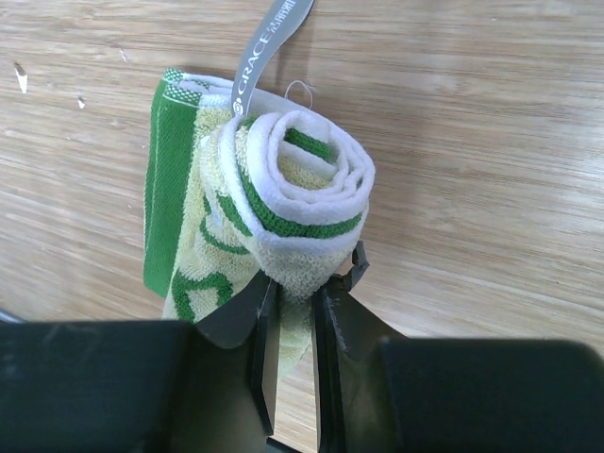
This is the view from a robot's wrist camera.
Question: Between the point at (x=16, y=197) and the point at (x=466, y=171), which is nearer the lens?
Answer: Pretty sure it's the point at (x=466, y=171).

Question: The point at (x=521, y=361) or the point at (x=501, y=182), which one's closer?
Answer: The point at (x=521, y=361) sits closer.

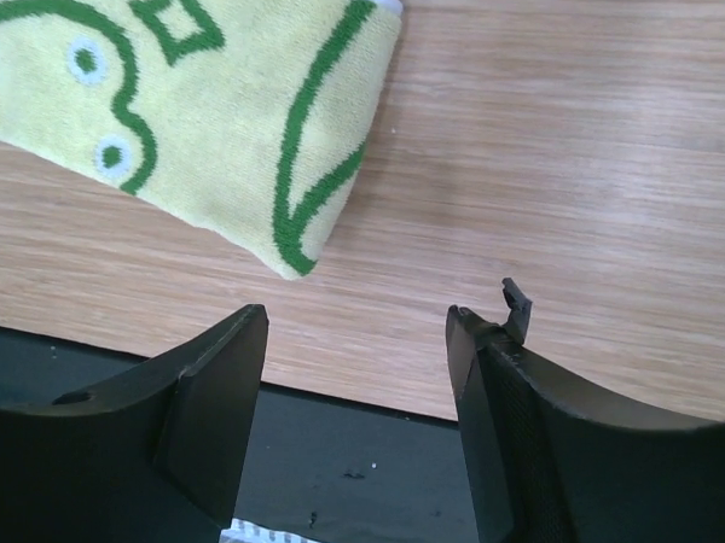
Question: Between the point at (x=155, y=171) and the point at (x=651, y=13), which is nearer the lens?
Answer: Pretty sure it's the point at (x=651, y=13).

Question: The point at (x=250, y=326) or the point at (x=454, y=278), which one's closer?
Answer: The point at (x=250, y=326) sits closer.

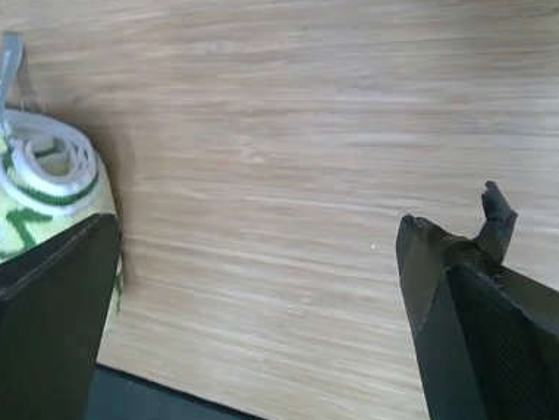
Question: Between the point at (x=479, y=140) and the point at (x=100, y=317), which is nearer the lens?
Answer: Pretty sure it's the point at (x=100, y=317).

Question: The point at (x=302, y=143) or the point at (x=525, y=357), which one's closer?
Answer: The point at (x=525, y=357) sits closer.

